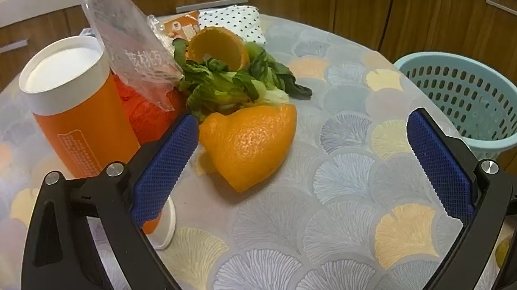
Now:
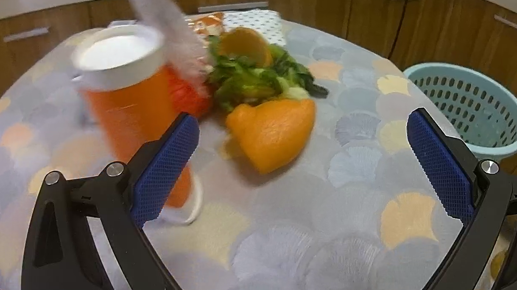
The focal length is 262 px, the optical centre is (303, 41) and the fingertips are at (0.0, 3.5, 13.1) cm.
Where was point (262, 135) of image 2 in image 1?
[236, 149]
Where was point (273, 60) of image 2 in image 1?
[249, 60]
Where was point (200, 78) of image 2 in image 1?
[168, 87]
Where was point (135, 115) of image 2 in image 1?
[82, 141]
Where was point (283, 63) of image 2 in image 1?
[259, 63]
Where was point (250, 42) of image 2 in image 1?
[223, 43]
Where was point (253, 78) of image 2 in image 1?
[225, 83]
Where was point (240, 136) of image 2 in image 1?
[213, 151]
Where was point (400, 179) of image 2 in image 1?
[395, 189]
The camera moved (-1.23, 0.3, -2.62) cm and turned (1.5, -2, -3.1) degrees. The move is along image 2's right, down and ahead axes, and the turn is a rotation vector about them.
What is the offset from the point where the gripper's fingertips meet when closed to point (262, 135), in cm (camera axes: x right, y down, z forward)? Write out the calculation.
Same point in image 1: (236, 149)
Lens distortion: too large to triangulate
Estimated depth ≈ 18.3 cm
Right of the camera ≈ -3.0 cm
Down from the camera ≈ 7.0 cm
From the fingertips = (right, down, depth) - fingertips = (-3.0, 7.0, 18.3) - (0.0, 3.5, 13.1) = (-3.0, 3.5, 5.2) cm
If I closed now, would that point be between the fingertips? no
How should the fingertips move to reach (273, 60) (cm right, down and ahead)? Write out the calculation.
Same point in image 1: (249, 60)
Lens distortion: small
Without the rotation = (249, 60) rotated by (-1.5, 2, 3.1) degrees = (257, 64)
Shift in x = 257 - 273 = -16 px
Pixels from centre = 257 - 303 = -46 px
Depth = (focal length · move right - pixels from centre · move ahead) / shift = (262 · (-1.23) - (-46) · (-2.62)) / (-16) = (-322.26 - 120.52) / (-16) = -442.78 / (-16) = 27.7 cm
Right of the camera = (x - centre x) · depth / focal length = (273 - 303) · 27.7 / 262 = -3.2 cm
Down from the camera = (y - centre y) · depth / focal length = (60 - 41) · 27.7 / 262 = 2.0 cm
From the fingertips = (right, down, depth) - fingertips = (-3.2, 2.0, 27.7) - (0.0, 3.5, 13.1) = (-3.2, -1.5, 14.6) cm
If I closed now, would that point be between the fingertips? no
